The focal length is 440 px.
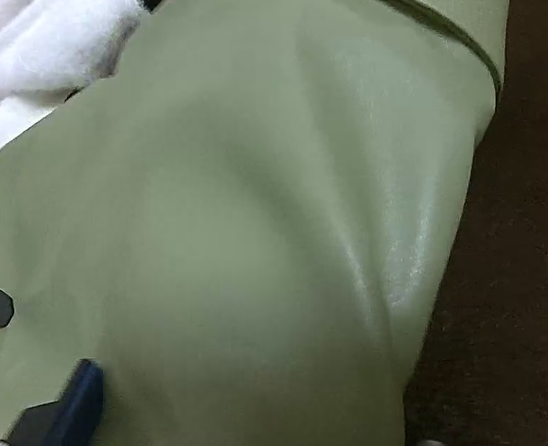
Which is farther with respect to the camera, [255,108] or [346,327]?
[255,108]

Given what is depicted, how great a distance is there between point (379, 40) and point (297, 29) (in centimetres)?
2.2

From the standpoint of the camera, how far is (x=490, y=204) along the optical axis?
0.127 meters

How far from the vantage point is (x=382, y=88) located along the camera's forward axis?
0.104 metres

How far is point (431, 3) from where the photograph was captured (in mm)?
114

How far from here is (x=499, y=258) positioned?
0.386ft

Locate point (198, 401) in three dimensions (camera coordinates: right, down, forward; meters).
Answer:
(-0.014, 0.034, 0.079)

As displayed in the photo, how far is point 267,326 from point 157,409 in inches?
1.12

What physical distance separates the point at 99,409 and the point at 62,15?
1.321 ft

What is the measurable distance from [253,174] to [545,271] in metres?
0.087

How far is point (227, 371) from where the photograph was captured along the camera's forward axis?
80 millimetres

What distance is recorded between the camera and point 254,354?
8.1cm

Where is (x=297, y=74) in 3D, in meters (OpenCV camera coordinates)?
(0.006, -0.036, 0.104)

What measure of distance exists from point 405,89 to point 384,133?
16mm

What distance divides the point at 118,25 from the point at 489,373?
0.369m

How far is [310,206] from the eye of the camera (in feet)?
0.298

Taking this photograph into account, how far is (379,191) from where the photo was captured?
0.094 meters

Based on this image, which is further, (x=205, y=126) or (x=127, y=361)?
(x=205, y=126)

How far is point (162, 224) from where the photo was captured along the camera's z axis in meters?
0.101

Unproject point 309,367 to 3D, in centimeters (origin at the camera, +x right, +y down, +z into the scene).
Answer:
(0.7, 2.7, 8.0)
